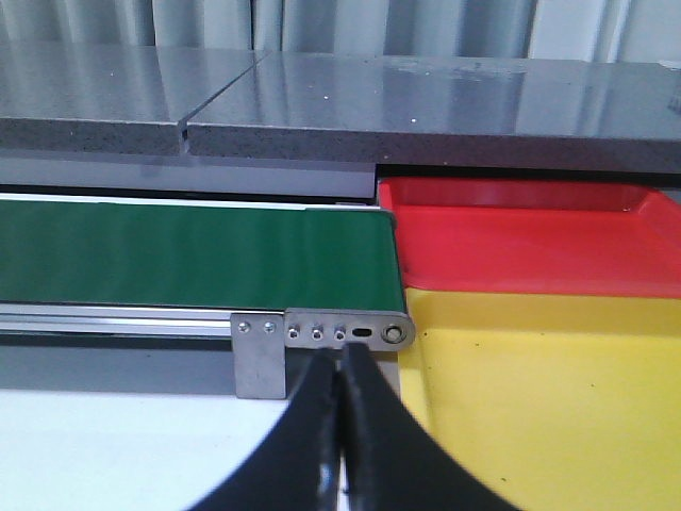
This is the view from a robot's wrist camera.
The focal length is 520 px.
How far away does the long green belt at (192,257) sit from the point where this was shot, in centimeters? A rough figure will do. 38 centimeters
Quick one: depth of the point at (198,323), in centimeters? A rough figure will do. 33 centimeters
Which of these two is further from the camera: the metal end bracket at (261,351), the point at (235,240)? The point at (235,240)
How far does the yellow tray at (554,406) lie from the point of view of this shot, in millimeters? 346 millimeters
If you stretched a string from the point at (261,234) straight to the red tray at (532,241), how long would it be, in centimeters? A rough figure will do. 30 centimeters
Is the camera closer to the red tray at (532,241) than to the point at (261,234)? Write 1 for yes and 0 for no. 0
